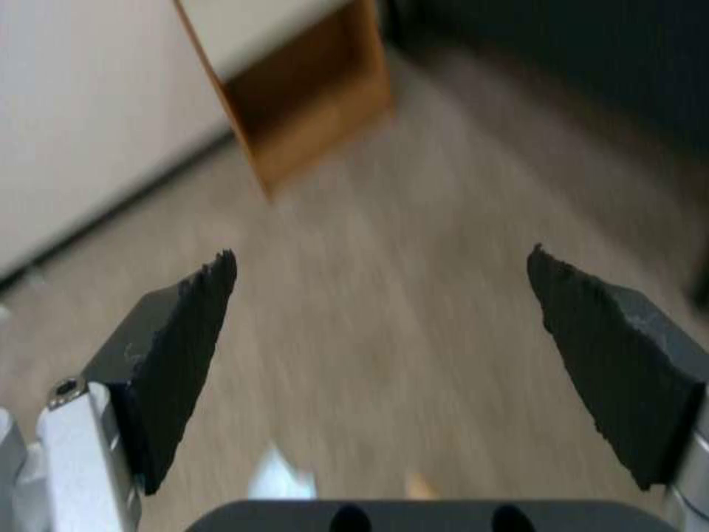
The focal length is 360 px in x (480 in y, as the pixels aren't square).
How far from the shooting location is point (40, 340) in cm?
97.6

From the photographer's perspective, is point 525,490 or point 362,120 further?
point 362,120

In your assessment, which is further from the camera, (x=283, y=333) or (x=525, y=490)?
(x=283, y=333)

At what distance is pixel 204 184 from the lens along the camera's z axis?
112.4cm

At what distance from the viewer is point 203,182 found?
1.13 m

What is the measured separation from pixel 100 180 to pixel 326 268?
0.82 metres

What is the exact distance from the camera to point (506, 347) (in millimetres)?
572

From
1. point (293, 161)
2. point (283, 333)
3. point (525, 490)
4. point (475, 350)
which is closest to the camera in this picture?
point (525, 490)

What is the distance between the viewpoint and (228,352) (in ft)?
2.44

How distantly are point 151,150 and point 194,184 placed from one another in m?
0.15

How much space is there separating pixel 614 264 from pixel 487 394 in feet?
0.90

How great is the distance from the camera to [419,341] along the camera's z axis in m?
0.62

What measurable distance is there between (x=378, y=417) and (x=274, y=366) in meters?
0.23

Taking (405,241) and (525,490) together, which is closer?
(525,490)

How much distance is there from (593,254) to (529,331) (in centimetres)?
16.1

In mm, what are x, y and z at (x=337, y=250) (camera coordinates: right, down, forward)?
(-41, -26, 805)

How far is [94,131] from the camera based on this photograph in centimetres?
103.3

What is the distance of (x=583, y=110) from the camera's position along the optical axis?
78.7 cm

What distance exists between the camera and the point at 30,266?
1154mm

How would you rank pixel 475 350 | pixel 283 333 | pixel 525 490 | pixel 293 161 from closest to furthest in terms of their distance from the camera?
pixel 525 490 → pixel 475 350 → pixel 283 333 → pixel 293 161

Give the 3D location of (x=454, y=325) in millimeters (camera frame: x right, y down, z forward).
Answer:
(172, 77, 620)

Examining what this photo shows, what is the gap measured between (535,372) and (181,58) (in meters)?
1.08

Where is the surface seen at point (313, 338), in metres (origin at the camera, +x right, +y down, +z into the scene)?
(-0.081, 0.106, 0.696)
